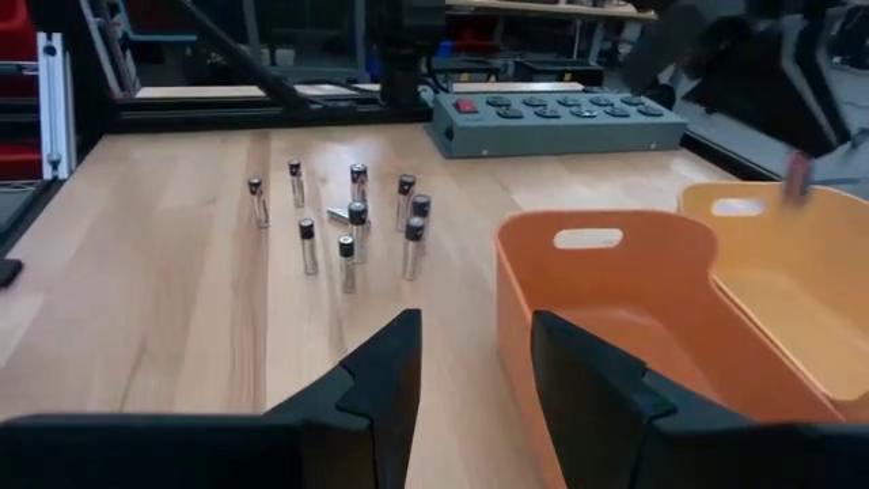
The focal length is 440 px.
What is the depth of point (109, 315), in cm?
27.9
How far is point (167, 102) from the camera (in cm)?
53.9
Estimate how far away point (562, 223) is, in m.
0.27
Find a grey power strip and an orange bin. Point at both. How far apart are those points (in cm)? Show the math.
Grey power strip: at (493, 124), depth ≈ 50.3 cm
Orange bin: at (632, 290), depth ≈ 29.9 cm
Gap across the image ≈ 18.3 cm
Depth gap = 50.3 - 29.9 = 20.4 cm
Distance = √(gap across the image² + depth gap²) = √(18.3² + 20.4²) = 27.4 cm
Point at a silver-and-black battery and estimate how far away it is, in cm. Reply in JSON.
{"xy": [405, 178], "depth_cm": 36.0}
